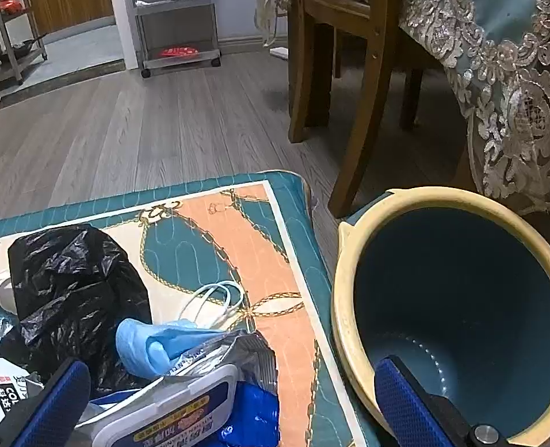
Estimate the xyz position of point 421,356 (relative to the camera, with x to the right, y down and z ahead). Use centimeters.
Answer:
(21.3, 18.0, 44.4)

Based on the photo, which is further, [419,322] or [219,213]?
[419,322]

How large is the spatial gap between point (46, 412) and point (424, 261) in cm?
39.9

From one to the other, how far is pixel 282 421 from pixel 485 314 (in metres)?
0.304

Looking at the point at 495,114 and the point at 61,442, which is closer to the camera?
the point at 61,442

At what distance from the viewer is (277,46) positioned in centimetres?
157.7

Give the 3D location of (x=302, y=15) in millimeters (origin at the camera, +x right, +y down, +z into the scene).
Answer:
(76, -478, 710)

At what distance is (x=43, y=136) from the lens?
1.043 metres

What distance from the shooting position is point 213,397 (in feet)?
0.587

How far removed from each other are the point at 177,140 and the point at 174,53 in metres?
0.680

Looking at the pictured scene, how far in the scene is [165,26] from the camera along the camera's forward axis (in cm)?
134.6

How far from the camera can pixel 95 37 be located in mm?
2315

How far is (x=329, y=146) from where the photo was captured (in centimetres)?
92.7

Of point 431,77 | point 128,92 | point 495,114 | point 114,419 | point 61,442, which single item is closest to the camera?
point 61,442

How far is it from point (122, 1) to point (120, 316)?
5.113 feet

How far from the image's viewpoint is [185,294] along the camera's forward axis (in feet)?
0.994

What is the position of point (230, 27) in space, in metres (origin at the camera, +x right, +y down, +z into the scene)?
(-0.180, -0.928, 1.479)

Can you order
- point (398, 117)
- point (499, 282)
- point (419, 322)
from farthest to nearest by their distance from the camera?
1. point (398, 117)
2. point (419, 322)
3. point (499, 282)

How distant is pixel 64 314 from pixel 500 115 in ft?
1.378

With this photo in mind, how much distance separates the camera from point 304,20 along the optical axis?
2.341 ft

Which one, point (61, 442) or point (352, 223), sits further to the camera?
point (352, 223)

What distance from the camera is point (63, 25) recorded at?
2.520 meters

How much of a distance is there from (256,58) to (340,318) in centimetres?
149.6
